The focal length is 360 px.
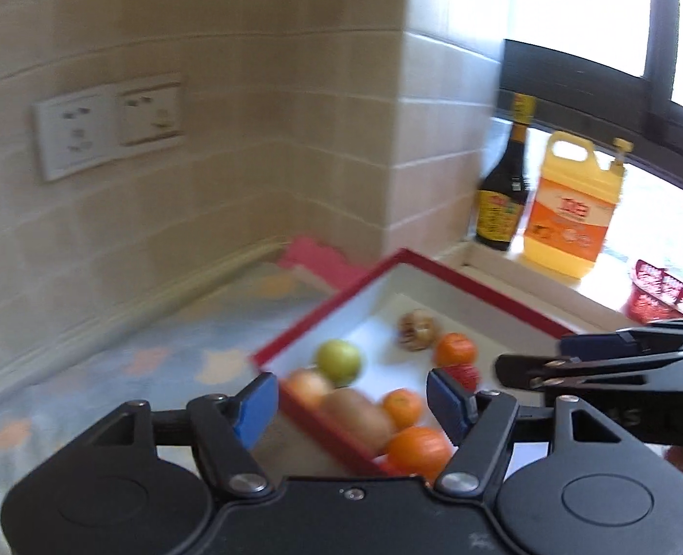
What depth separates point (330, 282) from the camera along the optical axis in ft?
1.547

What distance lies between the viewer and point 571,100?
44.1cm

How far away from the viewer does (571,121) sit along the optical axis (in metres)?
0.452

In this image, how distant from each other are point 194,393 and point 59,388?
17.5cm

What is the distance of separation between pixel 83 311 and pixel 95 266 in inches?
2.32

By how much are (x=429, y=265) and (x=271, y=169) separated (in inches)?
10.32

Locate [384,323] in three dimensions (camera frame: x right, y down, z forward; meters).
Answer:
(0.049, 0.052, 0.408)

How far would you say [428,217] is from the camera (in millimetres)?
479

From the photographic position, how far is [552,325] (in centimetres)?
31.3

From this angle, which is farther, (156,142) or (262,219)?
(262,219)

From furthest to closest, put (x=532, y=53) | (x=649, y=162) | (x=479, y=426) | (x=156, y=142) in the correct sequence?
(x=532, y=53)
(x=649, y=162)
(x=156, y=142)
(x=479, y=426)

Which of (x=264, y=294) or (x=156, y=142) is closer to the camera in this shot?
(x=156, y=142)

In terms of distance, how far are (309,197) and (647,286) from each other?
0.581 meters

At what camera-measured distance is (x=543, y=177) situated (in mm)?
481

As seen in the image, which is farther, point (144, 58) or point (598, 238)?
point (598, 238)

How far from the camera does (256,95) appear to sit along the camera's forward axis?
0.421 meters

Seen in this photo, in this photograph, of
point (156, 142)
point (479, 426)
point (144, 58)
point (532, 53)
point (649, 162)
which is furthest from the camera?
point (532, 53)

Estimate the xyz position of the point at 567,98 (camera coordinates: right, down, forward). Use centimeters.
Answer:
(35.5, -29.1, 44.4)

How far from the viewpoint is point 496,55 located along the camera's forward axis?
44.2 cm

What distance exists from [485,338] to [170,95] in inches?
17.58

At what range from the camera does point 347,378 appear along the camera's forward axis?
0.322m

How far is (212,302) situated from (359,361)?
0.225 metres

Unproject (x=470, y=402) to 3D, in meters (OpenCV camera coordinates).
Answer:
(0.040, 0.038, 0.103)
